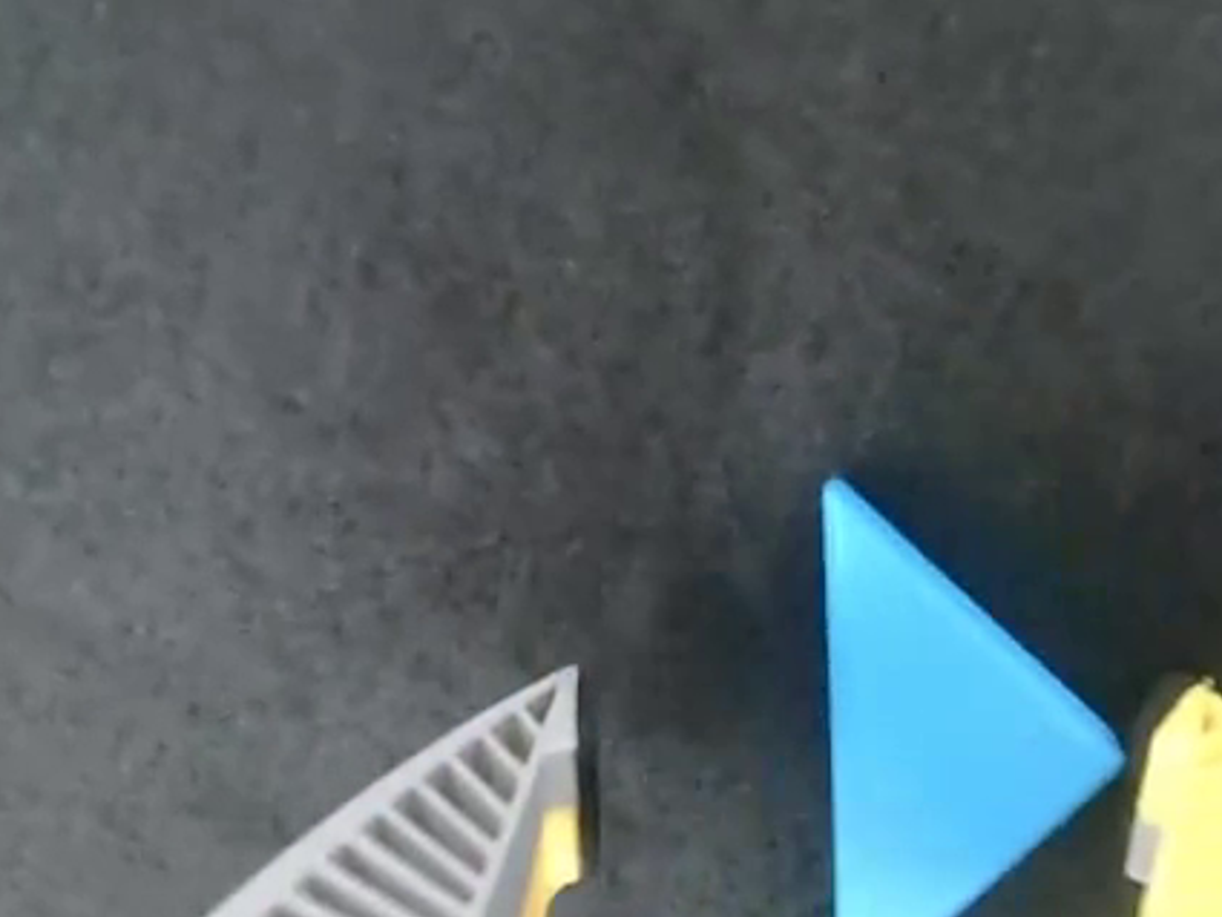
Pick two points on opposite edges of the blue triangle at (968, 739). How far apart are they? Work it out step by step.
Physical size ≈ 2.5 cm
Endpoints: (832, 743), (1111, 735)
Apparent size = sqrt((1111 - 832)^2 + (743 - 735)^2) = 279 px
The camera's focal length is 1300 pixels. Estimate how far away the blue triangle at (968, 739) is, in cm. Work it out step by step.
Distance = focal length * physical size / apparent size = 1300 * 2.5 / 279 = 11.6 cm
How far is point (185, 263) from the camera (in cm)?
13.1
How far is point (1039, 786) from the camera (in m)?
0.118
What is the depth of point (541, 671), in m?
0.131
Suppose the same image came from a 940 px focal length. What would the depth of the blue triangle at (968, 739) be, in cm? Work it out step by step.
Distance = focal length * physical size / apparent size = 940 * 2.5 / 279 = 8.4 cm
